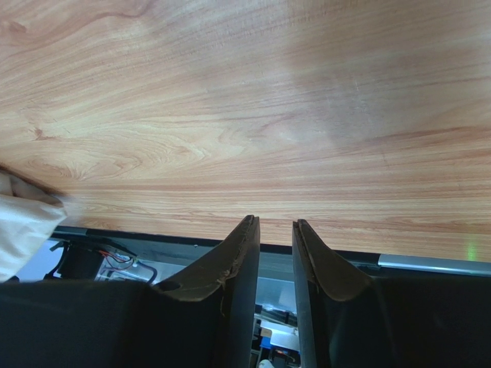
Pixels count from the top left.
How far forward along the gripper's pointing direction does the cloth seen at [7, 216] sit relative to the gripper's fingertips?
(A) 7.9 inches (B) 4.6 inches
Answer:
(B)
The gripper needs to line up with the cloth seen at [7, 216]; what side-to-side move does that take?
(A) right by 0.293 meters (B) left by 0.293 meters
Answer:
(B)
